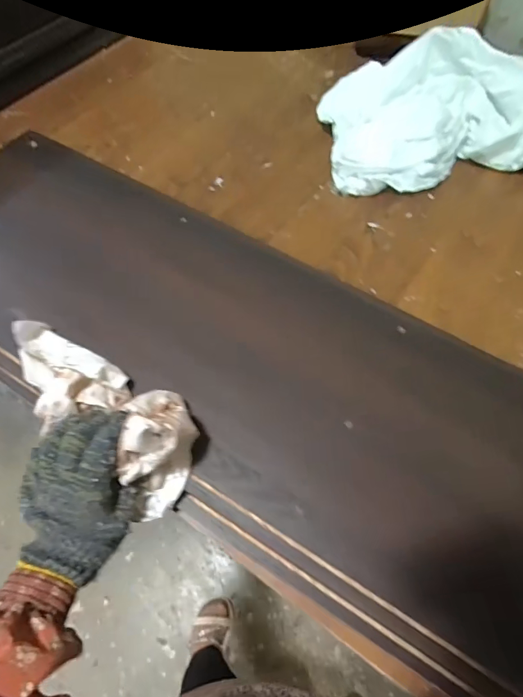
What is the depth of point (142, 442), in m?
0.324
